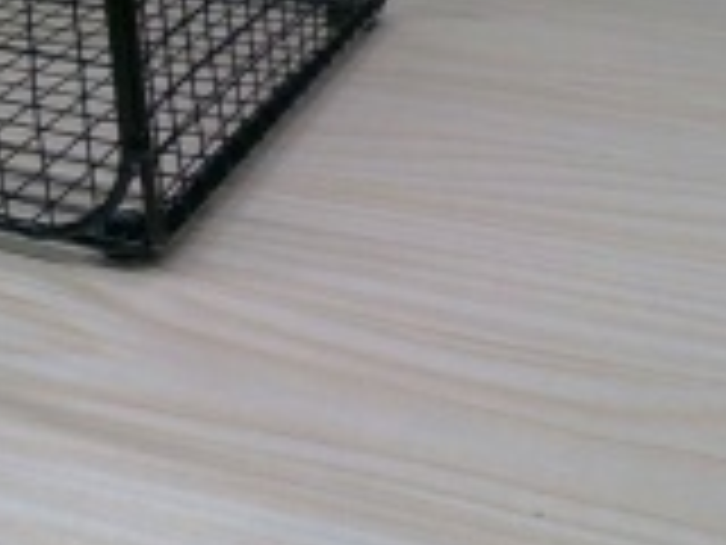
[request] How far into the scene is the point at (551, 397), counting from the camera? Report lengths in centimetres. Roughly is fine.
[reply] 22 centimetres
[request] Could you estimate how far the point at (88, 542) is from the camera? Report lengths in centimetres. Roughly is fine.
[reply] 18 centimetres
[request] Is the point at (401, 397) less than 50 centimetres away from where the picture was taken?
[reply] Yes
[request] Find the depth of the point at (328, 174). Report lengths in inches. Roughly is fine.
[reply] 12 inches
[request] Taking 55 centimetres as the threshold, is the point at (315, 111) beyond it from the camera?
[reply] No
